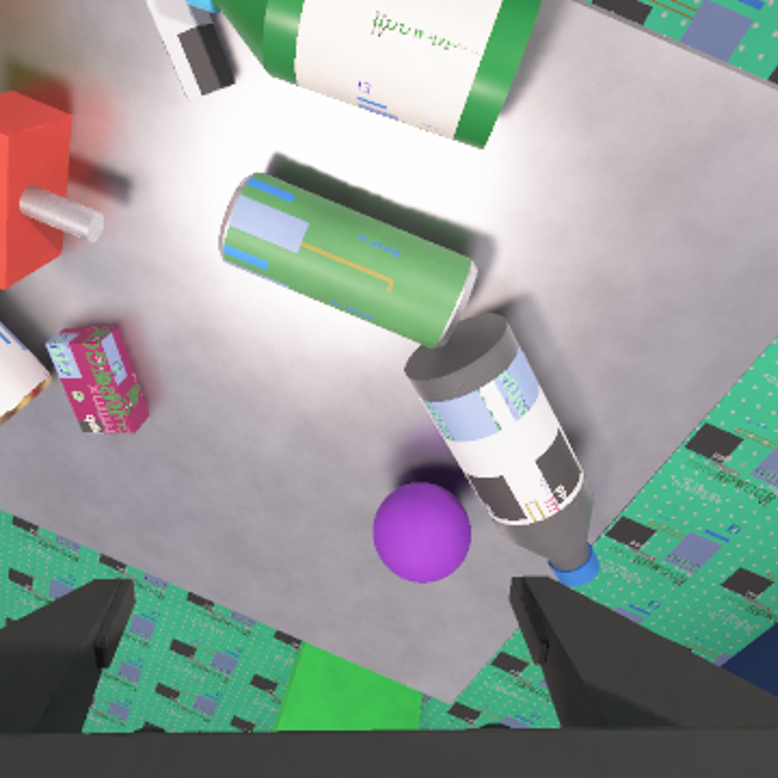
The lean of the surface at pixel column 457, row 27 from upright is 65 deg.
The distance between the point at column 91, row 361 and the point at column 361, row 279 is 21.3 cm.
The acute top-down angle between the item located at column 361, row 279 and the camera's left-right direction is 21 deg.
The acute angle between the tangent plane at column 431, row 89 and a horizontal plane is 20 deg.
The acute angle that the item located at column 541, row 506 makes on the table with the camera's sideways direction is 61 deg.
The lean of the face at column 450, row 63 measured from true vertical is 88 deg.
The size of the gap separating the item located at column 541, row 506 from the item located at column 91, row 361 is 20.4 cm.
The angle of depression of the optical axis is 57 deg.
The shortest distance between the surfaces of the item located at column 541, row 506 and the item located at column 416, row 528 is 1.8 cm.
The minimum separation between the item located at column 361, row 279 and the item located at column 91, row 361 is 12.0 cm.
